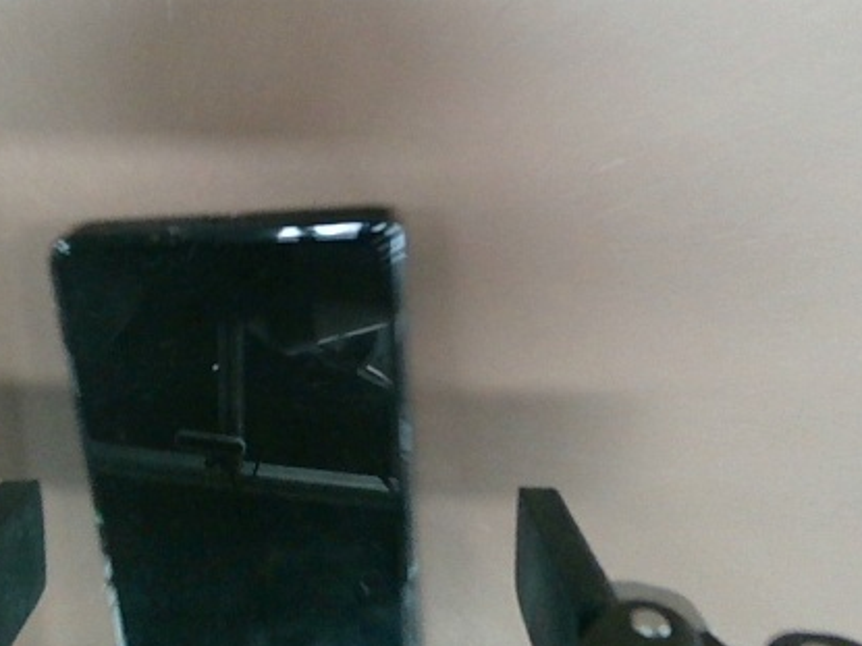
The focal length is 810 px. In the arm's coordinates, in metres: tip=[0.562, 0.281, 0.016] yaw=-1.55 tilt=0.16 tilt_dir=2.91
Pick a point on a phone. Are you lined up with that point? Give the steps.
Phone: at (233, 343)
Where the gripper would land: (293, 473)
Error right in the picture ~ -0.011 m
Error up in the picture ~ 0.031 m
Picture right, in the arm's axes = (cos(yaw), sin(yaw)) = (cos(-1.55), sin(-1.55)) = (0.021, -1.000)
Picture up, in the arm's axes = (-sin(yaw), cos(yaw)) = (1.000, 0.021)
Move = error right * picture right + error up * picture up = -0.011 * (0.021, -1.000) + 0.031 * (1.000, 0.021) = (0.031, 0.012) m
Goal = tip + move = (0.562, 0.281) + (0.031, 0.012) = (0.593, 0.293) m
Distance to move = sqrt(0.031**2 + 0.012**2) = 0.033 m
Lined up (within 0.02 m)? 0.033 >= 0.02, so no
